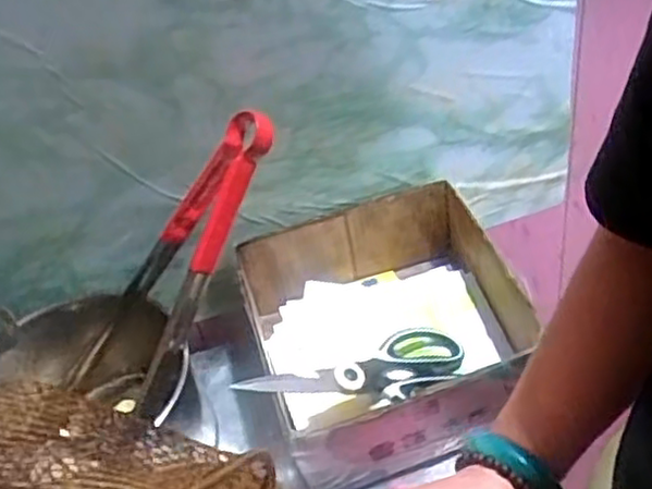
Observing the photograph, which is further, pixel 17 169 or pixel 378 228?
pixel 378 228

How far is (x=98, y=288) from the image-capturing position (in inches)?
26.63

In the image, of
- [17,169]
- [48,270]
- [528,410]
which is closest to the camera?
[528,410]

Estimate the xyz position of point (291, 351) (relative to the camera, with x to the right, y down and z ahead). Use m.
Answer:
(-0.030, 0.093, 0.663)

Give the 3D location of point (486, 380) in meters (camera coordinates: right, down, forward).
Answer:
(0.118, 0.100, 0.543)

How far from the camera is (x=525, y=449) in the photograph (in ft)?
1.336

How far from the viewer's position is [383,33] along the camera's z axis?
0.588 meters

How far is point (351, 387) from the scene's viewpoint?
22.64 inches

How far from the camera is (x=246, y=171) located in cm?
56.2

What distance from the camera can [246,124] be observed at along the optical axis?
0.581 metres

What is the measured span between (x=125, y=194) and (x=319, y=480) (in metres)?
0.272

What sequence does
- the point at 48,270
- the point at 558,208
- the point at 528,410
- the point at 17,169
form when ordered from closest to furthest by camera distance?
the point at 528,410, the point at 17,169, the point at 48,270, the point at 558,208

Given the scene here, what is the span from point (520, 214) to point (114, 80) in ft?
1.333

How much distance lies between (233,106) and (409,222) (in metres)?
0.204

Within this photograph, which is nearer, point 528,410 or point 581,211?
point 528,410

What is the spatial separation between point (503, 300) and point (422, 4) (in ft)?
0.840

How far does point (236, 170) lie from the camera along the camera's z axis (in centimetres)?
55.7

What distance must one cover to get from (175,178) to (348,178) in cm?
14.8

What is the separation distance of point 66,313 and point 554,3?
1.556ft

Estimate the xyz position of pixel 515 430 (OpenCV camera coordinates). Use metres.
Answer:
(0.107, 0.105, 0.414)

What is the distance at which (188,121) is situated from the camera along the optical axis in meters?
0.602

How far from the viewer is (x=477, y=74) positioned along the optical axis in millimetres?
629

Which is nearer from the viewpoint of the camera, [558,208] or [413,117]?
[413,117]
